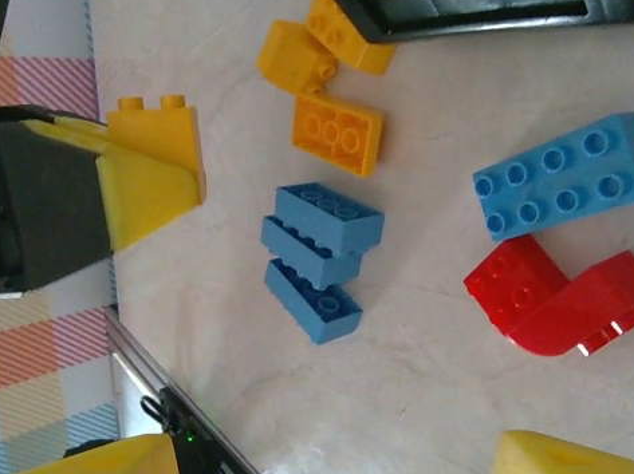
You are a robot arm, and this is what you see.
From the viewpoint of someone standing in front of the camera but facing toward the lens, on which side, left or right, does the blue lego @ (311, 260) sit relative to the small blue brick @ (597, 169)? right
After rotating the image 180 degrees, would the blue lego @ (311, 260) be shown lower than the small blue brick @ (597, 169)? no
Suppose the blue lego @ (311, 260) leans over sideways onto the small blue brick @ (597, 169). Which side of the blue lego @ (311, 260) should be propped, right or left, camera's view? right
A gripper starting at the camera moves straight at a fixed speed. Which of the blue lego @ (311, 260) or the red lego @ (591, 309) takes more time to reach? the blue lego
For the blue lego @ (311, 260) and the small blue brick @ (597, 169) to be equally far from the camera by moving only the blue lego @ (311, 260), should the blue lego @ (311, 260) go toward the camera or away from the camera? toward the camera
